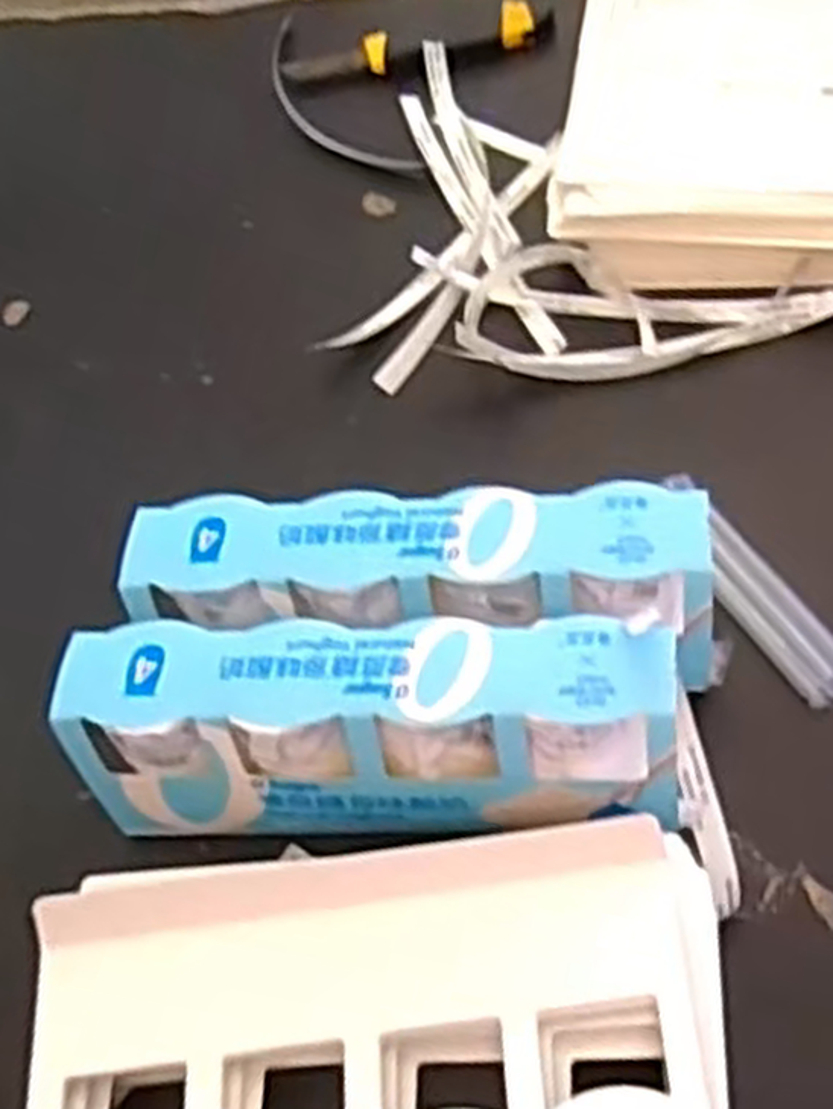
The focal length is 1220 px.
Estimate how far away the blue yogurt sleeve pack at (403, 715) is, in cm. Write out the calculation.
Opposite edges: (49, 727), (675, 727)
True size: about 29.0 cm
Size in the image = 675 - 49 = 626 px
Depth = focal length * true size / size in the image = 1220 * 29.0 / 626 = 56.5 cm
